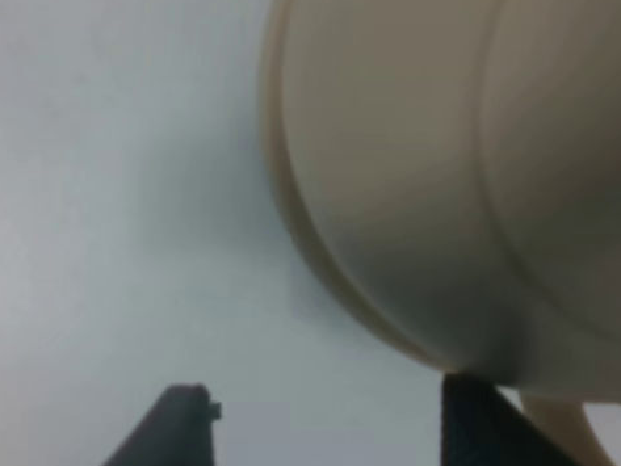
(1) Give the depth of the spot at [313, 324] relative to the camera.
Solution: 6.7 inches
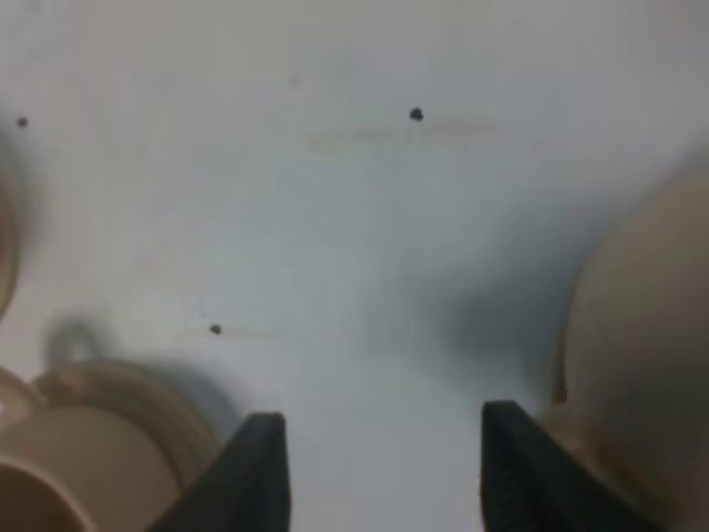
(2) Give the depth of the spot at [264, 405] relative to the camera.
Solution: 7.4 inches
